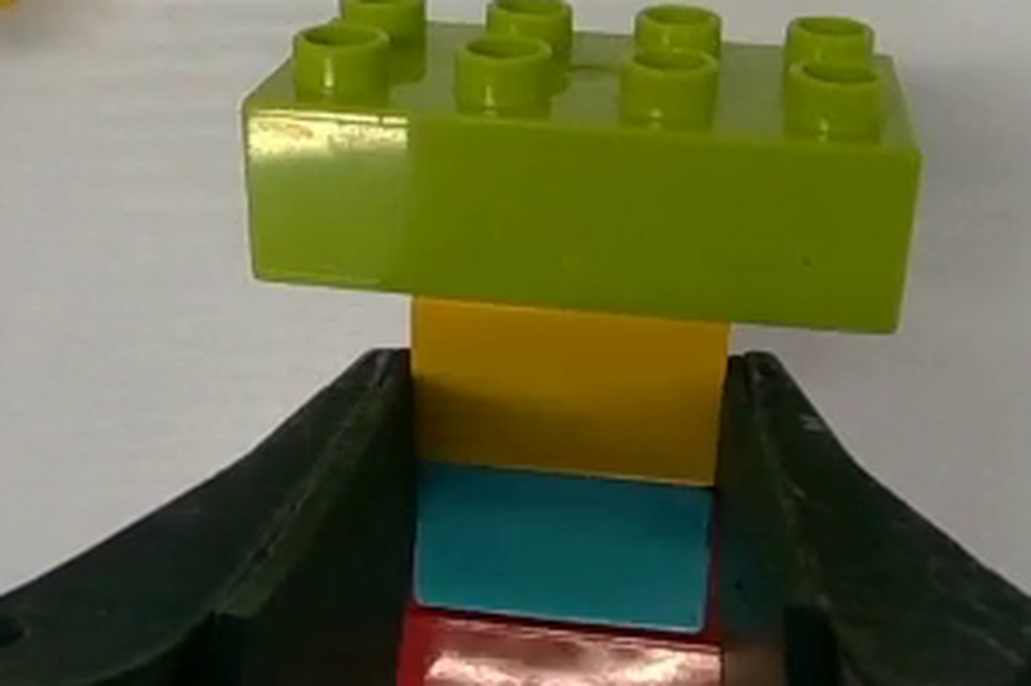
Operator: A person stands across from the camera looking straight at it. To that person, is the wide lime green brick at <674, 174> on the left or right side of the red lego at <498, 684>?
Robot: Left.
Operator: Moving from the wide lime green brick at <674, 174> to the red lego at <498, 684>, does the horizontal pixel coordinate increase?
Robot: No.
